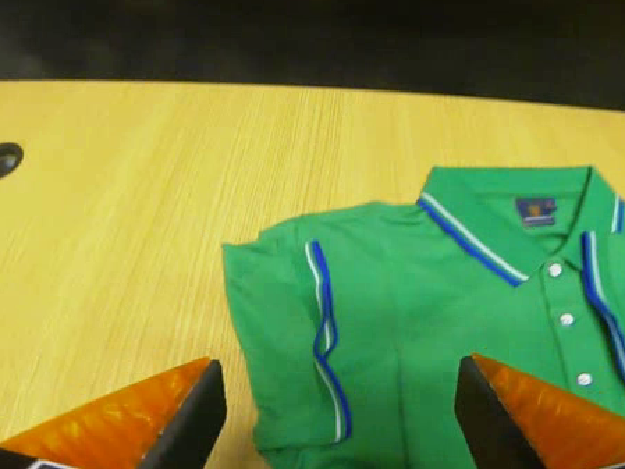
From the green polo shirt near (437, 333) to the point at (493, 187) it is 13.3 centimeters.
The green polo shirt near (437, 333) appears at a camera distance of 24.4 centimeters.
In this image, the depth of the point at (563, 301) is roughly 24.7 centimeters.
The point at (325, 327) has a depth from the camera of 25.0 centimeters.
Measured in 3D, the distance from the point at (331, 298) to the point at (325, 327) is 2.1 centimeters.
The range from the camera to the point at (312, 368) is 23.7 centimeters.
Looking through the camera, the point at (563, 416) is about 10.1 centimeters away.
